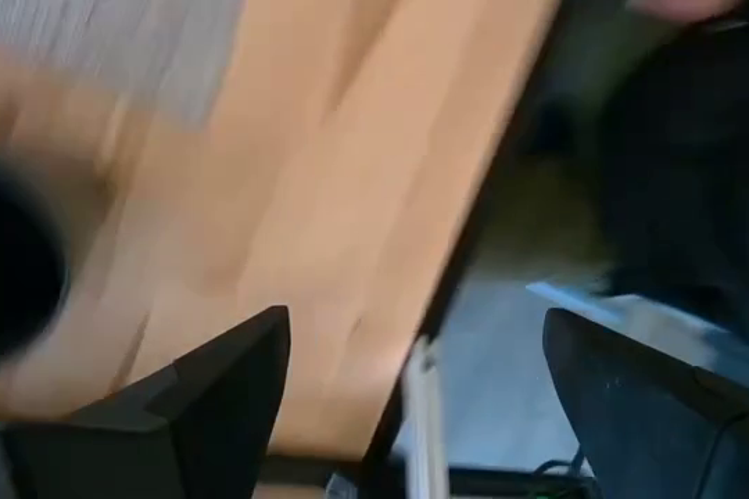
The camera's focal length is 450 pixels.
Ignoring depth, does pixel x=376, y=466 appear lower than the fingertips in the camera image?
yes

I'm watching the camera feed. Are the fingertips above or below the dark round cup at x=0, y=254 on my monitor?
below

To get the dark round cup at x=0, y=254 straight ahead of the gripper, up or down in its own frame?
down

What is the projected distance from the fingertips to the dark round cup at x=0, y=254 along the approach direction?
13.8 cm

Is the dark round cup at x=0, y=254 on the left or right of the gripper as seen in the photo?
left

